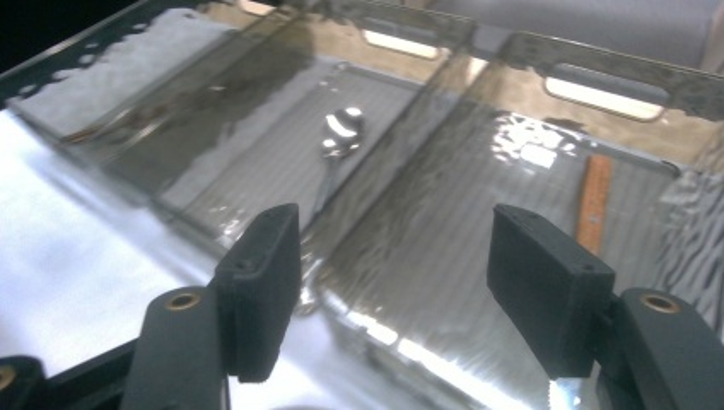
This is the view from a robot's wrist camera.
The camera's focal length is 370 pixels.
Of the point at column 262, row 60 and the point at column 403, row 240, the one in front from the camera's view is the point at column 403, row 240.
Measured from the camera, the point at column 617, row 181 is 286 mm away.
The point at column 630, row 65 is at a depth of 258 mm.
The point at column 467, row 313 sits 234 mm from the camera.
From the lens, the point at column 369, row 236 is about 211 mm away.
